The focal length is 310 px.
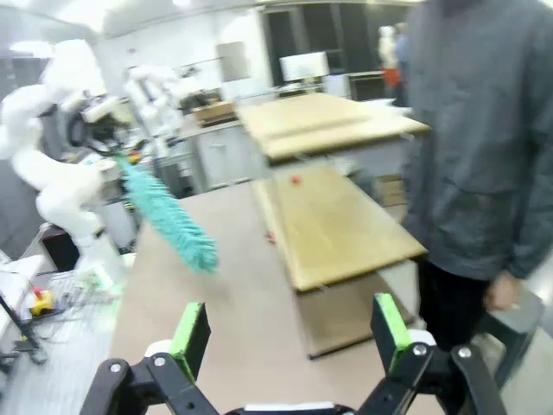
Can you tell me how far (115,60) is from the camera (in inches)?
185.63

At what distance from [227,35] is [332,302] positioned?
6.020 metres

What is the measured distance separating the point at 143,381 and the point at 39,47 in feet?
16.893

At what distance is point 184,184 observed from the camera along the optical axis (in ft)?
8.824

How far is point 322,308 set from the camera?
0.576m

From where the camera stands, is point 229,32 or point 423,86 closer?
point 423,86

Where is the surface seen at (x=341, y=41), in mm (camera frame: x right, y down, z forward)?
(1398, -3718, 5863)

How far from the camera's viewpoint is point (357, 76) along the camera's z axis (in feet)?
19.499

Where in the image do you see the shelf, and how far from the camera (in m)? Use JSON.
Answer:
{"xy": [337, 208], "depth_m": 0.570}

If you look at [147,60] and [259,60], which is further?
[259,60]

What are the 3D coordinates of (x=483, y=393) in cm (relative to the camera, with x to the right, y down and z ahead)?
(6.2, 5.3, 6.7)

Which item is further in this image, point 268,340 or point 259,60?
point 259,60

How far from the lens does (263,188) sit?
705mm

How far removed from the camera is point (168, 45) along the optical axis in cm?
496.2

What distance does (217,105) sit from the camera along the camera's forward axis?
248.3cm

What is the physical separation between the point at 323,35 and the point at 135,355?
263.85 inches

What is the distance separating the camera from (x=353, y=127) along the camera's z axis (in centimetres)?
37.5

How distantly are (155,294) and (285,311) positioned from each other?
0.321 metres
